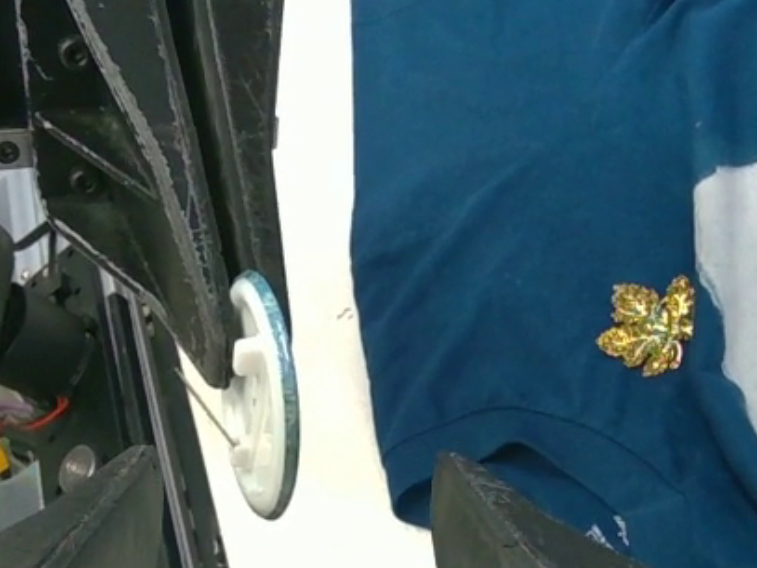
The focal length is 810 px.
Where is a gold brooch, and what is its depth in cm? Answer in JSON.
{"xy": [653, 317], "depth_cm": 32.9}
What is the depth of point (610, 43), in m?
0.391
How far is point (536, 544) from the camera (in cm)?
9.6
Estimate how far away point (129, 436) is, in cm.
48.3
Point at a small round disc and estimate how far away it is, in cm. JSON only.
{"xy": [265, 392], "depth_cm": 13.0}
